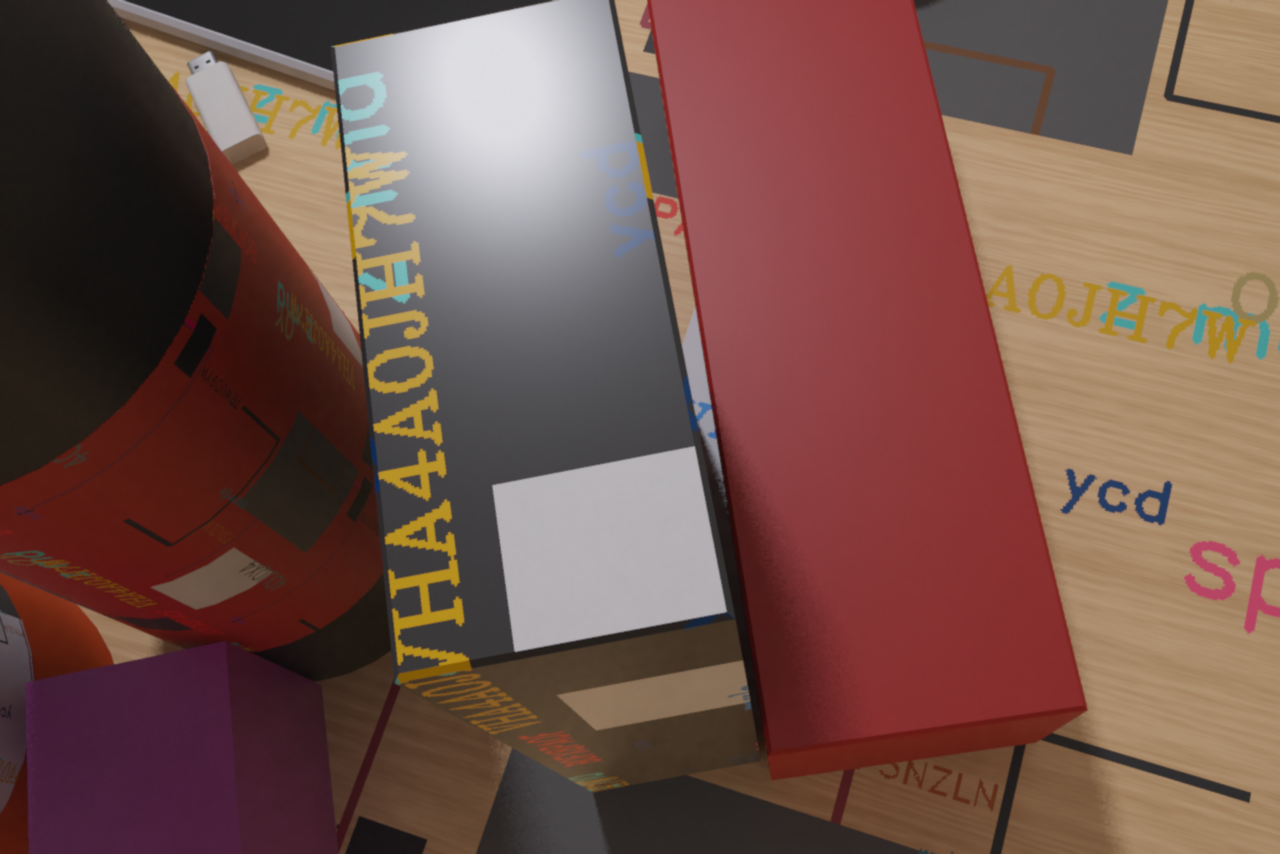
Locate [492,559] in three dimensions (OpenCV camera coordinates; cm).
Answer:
(-1.7, 1.5, 15.0)

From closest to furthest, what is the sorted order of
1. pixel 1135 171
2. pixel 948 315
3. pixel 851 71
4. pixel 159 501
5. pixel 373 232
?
pixel 373 232 < pixel 159 501 < pixel 948 315 < pixel 851 71 < pixel 1135 171

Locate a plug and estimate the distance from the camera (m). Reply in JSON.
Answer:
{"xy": [224, 108], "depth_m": 0.362}

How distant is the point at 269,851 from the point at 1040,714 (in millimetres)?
150

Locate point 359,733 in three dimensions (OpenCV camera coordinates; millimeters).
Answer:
(-65, 71, 307)

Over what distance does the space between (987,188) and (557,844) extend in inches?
7.60

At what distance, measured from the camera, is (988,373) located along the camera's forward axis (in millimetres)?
263

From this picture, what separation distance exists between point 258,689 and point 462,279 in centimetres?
14.2

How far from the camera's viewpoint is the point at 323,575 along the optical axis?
25.5 centimetres

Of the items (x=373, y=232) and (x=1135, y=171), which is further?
(x=1135, y=171)

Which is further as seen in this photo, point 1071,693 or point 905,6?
point 905,6

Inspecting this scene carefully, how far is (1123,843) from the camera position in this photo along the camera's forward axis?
282 millimetres

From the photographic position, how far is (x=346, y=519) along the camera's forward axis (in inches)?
9.82

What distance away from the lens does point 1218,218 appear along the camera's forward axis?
328mm

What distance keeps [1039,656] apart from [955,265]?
0.081 metres

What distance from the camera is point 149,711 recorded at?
0.838 ft

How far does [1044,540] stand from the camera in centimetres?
25.1

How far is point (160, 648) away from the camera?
1.048 ft
